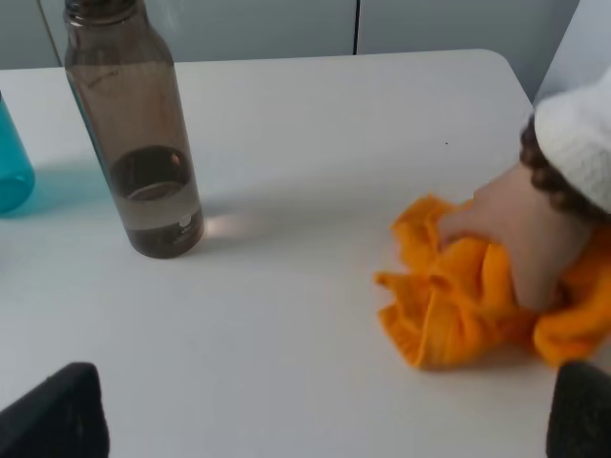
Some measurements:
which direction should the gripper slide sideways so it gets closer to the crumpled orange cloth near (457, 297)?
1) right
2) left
1)

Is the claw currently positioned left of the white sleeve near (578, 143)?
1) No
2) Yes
2)

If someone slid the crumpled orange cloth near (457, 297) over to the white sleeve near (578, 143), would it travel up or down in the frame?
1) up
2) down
1)

